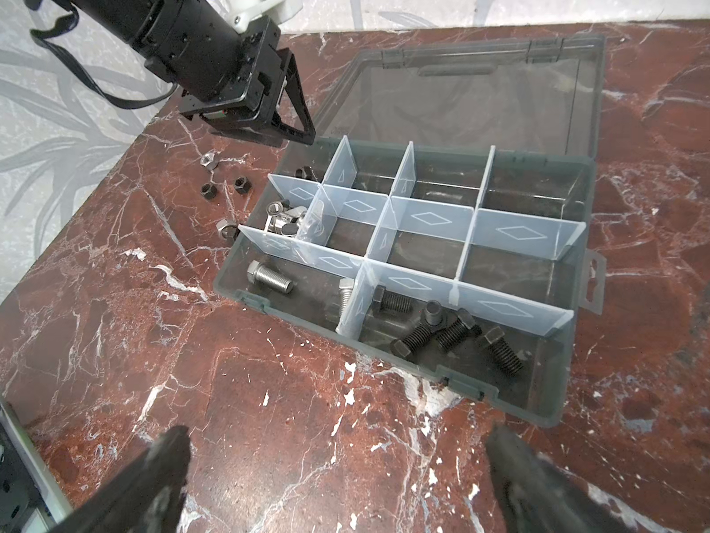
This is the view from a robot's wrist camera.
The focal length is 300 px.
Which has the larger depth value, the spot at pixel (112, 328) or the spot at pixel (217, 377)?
The spot at pixel (112, 328) is further.
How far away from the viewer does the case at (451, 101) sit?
It's about 38.4 cm away.
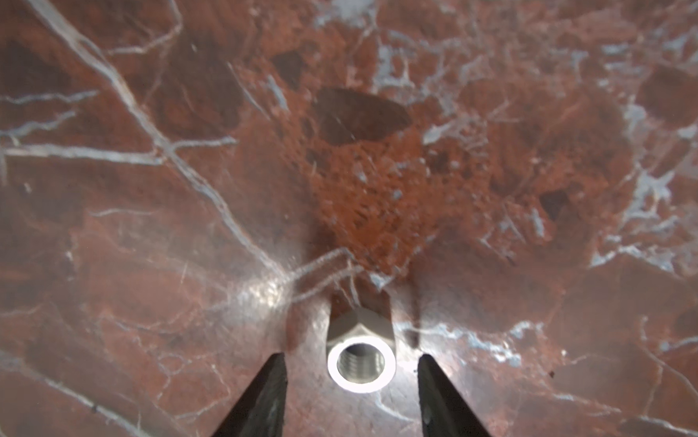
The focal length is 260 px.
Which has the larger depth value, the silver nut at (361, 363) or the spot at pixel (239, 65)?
The silver nut at (361, 363) is further.
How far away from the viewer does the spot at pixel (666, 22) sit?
It's about 6.8 cm away.
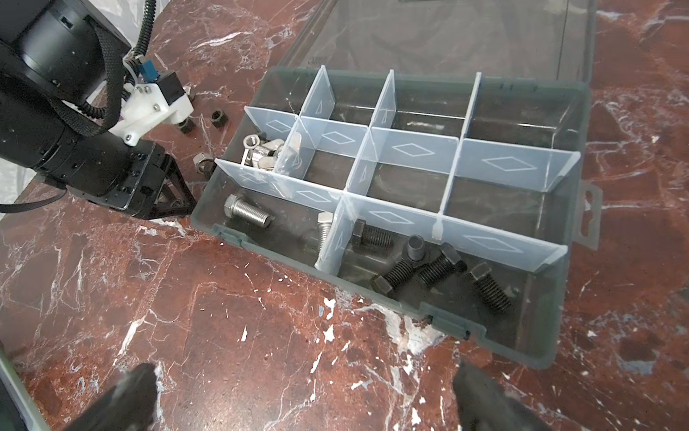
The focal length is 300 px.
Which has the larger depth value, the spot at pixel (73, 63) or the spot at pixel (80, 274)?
The spot at pixel (80, 274) is further.
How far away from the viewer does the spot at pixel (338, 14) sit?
It's about 42.4 cm away.
